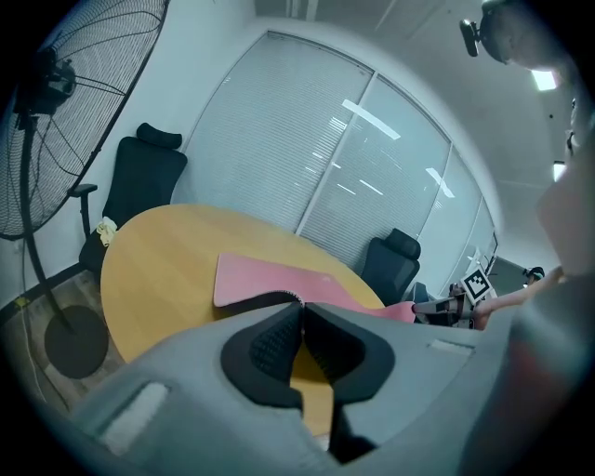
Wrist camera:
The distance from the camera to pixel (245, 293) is 10.7 in.
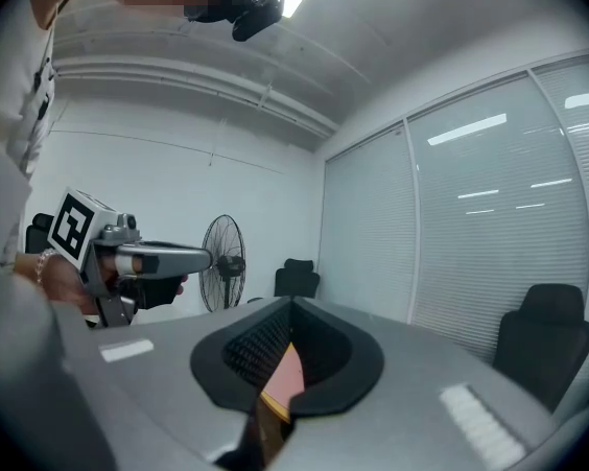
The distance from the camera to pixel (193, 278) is 57.0 in.
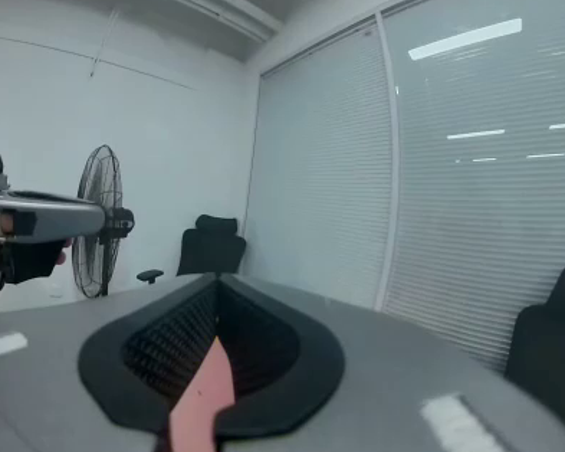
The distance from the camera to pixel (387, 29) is 34.3 in.
